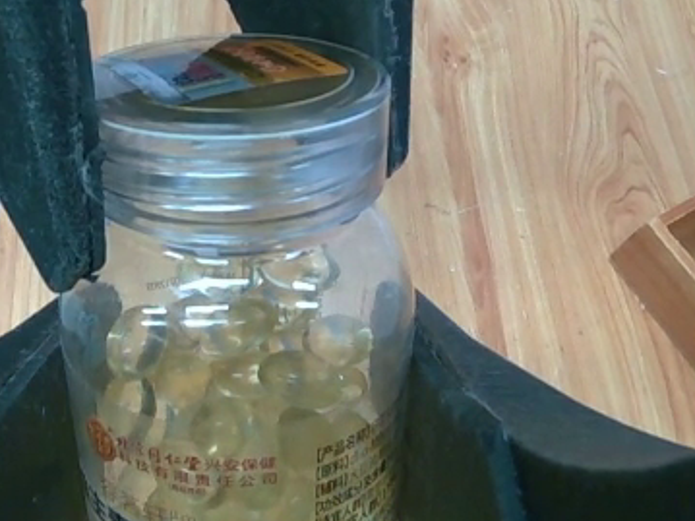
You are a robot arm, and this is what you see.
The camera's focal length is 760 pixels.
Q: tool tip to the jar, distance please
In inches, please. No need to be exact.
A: 2
